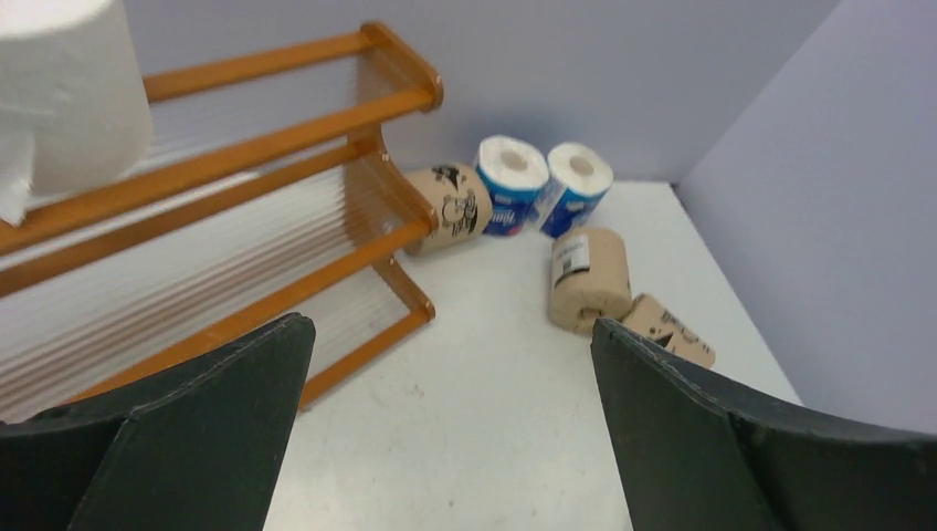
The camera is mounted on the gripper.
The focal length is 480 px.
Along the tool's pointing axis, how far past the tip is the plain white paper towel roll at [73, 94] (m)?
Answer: I'd say 0.129 metres.
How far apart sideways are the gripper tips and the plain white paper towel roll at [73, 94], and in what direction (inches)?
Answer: Close to 7.4 inches left.
